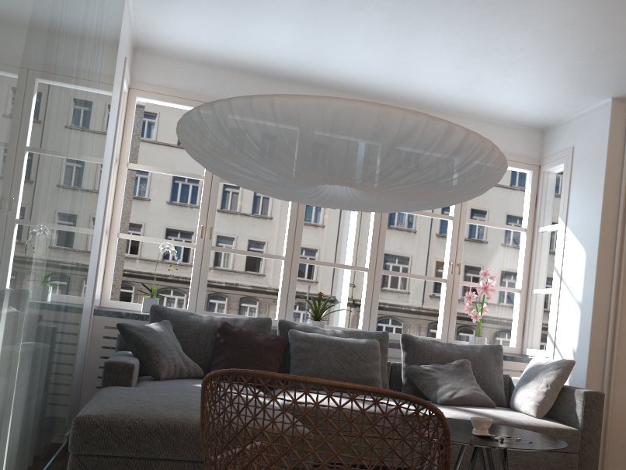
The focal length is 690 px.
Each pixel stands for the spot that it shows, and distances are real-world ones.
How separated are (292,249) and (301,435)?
385 cm

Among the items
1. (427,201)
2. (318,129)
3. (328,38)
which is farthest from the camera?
(328,38)

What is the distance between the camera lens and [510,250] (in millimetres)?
53641

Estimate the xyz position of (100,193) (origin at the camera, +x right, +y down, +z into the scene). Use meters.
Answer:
(-1.31, -0.25, 4.35)

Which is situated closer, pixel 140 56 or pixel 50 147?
pixel 50 147

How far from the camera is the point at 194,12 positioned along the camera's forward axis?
4.64 m

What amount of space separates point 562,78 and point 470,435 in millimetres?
3079

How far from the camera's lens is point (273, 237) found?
198 ft

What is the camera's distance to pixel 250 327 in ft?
15.3

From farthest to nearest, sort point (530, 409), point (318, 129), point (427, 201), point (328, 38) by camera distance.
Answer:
point (328, 38) → point (530, 409) → point (427, 201) → point (318, 129)

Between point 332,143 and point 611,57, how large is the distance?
9.10ft

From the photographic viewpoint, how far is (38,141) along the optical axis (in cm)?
237

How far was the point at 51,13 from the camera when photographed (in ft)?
7.72

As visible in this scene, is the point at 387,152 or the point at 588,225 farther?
the point at 588,225

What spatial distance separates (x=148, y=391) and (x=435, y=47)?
2.89 metres

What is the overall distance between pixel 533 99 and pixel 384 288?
5061cm

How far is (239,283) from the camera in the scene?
6007 centimetres

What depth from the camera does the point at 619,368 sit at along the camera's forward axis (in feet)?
16.0

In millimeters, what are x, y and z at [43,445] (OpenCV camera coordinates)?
(-1273, 993, 3228)

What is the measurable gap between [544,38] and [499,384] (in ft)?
7.86

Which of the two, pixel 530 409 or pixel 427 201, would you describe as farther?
pixel 530 409

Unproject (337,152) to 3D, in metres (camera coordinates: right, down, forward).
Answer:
(0.09, -0.30, 2.59)

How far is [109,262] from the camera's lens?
5.14 m
